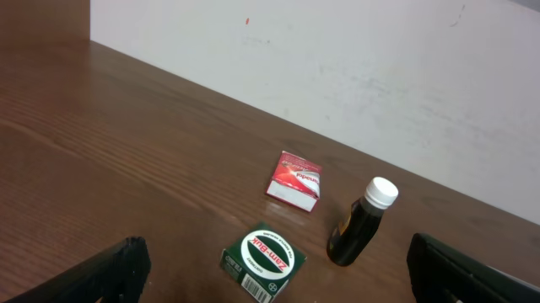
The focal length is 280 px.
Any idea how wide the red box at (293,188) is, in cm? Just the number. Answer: 6.5
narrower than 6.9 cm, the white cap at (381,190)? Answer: yes
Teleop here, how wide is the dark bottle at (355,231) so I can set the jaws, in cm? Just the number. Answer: 3.3
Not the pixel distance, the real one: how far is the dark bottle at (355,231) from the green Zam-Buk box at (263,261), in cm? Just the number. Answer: 10.8
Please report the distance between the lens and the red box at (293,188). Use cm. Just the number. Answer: 36.6
